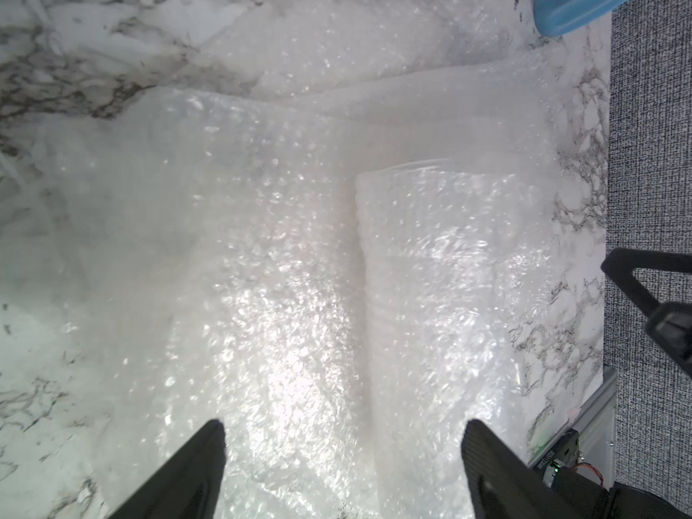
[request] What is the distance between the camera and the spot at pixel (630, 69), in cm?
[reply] 51.3 centimetres
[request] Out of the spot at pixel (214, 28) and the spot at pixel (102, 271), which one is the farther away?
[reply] the spot at pixel (214, 28)
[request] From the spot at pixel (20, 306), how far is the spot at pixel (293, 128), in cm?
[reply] 16.0 centimetres
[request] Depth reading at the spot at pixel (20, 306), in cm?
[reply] 12.6 centimetres
